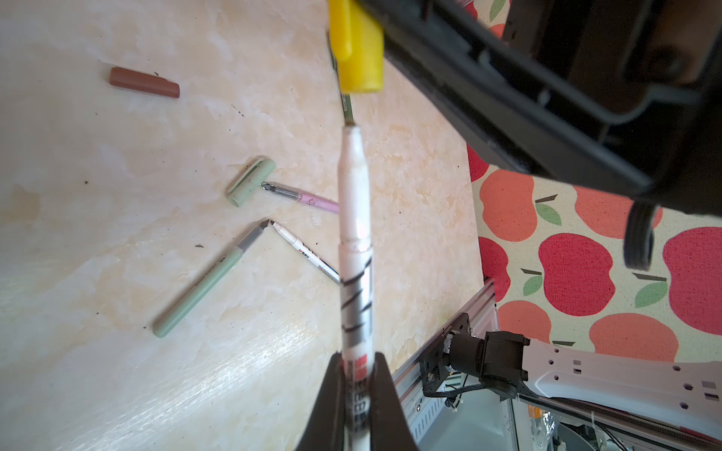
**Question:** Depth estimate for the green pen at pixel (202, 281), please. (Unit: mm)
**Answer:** about 213 millimetres

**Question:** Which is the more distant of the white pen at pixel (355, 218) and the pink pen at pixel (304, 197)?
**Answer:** the pink pen

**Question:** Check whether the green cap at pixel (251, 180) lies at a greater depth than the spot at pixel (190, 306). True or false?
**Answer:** true

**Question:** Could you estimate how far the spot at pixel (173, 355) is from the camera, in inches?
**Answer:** about 7.8 inches

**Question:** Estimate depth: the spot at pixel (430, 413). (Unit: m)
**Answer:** about 0.442 metres

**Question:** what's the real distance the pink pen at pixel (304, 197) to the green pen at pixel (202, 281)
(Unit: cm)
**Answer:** about 12.6 centimetres

